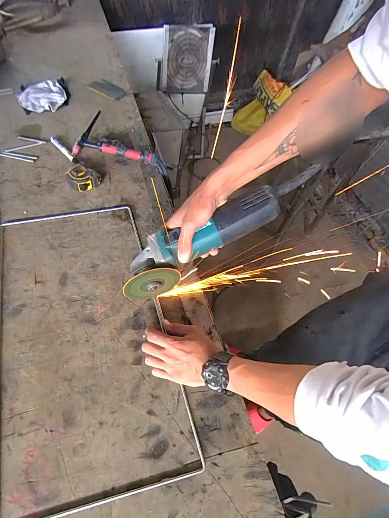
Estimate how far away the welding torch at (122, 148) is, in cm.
70.7
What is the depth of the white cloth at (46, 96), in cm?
81.8
